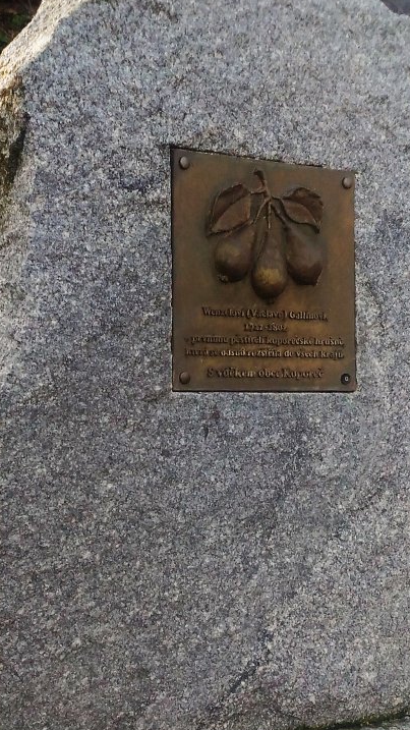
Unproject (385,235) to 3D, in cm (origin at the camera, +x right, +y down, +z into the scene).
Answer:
(41, -30, 263)

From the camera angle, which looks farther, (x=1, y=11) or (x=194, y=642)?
(x=1, y=11)

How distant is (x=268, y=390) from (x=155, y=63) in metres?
0.71

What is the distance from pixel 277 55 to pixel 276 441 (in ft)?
2.71

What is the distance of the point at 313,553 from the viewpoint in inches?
96.1

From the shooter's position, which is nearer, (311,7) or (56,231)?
(56,231)

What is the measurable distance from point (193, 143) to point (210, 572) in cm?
88

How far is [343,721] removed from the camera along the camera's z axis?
245cm

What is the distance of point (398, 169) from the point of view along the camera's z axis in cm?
266

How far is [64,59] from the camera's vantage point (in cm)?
218

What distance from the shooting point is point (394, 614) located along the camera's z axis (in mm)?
2534

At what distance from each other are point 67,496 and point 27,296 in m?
0.38

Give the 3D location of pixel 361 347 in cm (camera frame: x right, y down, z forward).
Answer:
(35, -4, 257)

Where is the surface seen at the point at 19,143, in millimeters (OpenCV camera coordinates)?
(-348, -416, 2156)

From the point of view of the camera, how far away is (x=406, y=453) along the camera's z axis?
259 cm

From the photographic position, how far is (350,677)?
8.08 feet

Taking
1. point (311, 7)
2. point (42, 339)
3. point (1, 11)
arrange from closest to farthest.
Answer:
1. point (42, 339)
2. point (311, 7)
3. point (1, 11)

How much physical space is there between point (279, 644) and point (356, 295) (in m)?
0.80

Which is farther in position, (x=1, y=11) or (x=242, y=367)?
(x=1, y=11)

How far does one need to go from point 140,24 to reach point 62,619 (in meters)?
1.17

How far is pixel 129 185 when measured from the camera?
225 centimetres

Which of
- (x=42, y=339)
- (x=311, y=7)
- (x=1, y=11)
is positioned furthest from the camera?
(x=1, y=11)

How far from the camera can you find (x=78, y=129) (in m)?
2.19
